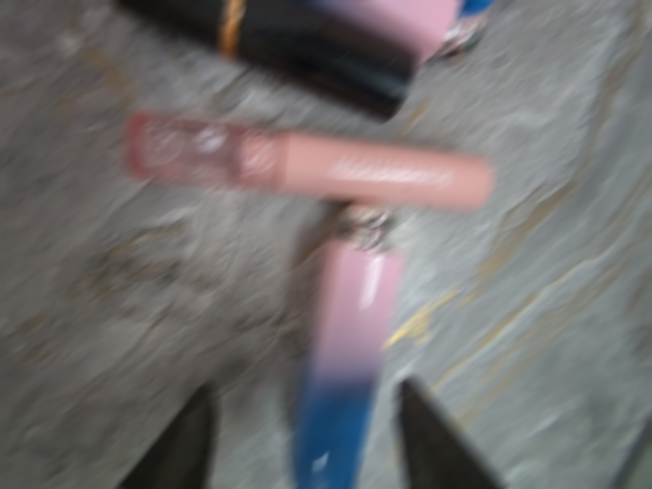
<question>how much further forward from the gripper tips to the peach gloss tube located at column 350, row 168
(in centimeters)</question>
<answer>Close to 2 centimeters.</answer>
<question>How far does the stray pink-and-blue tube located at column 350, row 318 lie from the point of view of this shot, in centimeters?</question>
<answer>Maybe 9 centimeters.</answer>
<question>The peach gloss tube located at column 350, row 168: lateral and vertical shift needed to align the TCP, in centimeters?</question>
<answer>Shift it 1 centimeter to the right and 6 centimeters up.</answer>
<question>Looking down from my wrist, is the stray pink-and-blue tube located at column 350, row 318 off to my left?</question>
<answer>No</answer>
